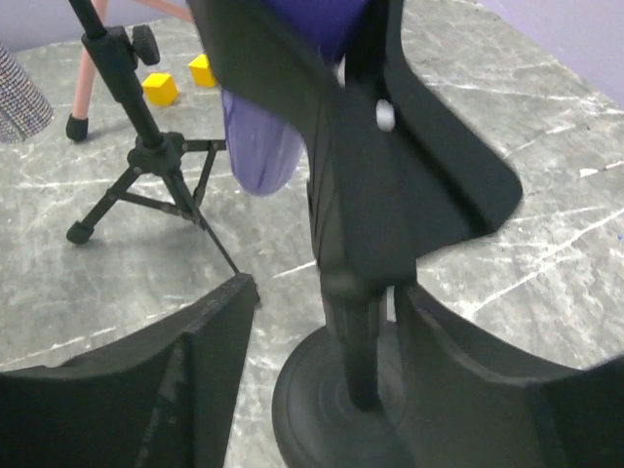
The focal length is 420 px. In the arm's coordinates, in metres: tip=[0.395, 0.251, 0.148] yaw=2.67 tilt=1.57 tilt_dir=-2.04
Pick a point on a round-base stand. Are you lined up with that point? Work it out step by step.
Round-base stand: pixel (331, 436)
Spot straight below the gripper: (321, 285)
Gap right in the picture ≈ -0.007 m (measured in the arm's xy plane; from this camera angle, the point appears right of the landing spot)
Gap up in the picture ≈ -0.018 m
Picture right, in the arm's axes = (cos(yaw), sin(yaw)) = (cos(2.67), sin(2.67)) = (-0.891, 0.454)
Picture up, in the arm's axes = (-sin(yaw), cos(yaw)) = (-0.454, -0.891)
Move = gap right × picture right + gap up × picture up = -0.007 × (-0.891, 0.454) + (-0.018) × (-0.454, -0.891) = (0.014, 0.013) m
Target = tip + move = (0.395, 0.251) + (0.014, 0.013) = (0.409, 0.264) m
Length of the move = √(0.014² + 0.013²) = 0.019 m
Lined up (within 0.02 m)? 0.019 < 0.02, so yes
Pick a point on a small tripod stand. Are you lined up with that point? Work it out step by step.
Small tripod stand: pixel (153, 158)
Spot straight below the gripper: (321, 285)
Gap right in the picture ≈ -0.127 m
Gap up in the picture ≈ 0.144 m
Picture right, in the arm's axes = (cos(yaw), sin(yaw)) = (cos(2.67), sin(2.67)) = (-0.891, 0.454)
Picture up, in the arm's axes = (-sin(yaw), cos(yaw)) = (-0.454, -0.891)
Move = gap right × picture right + gap up × picture up = -0.127 × (-0.891, 0.454) + 0.144 × (-0.454, -0.891) = (0.048, -0.186) m
Target = tip + move = (0.395, 0.251) + (0.048, -0.186) = (0.443, 0.065) m
Length of the move = √(0.048² + (-0.186)²) = 0.192 m
Lined up (within 0.02 m)? 0.192 ≥ 0.02, so no
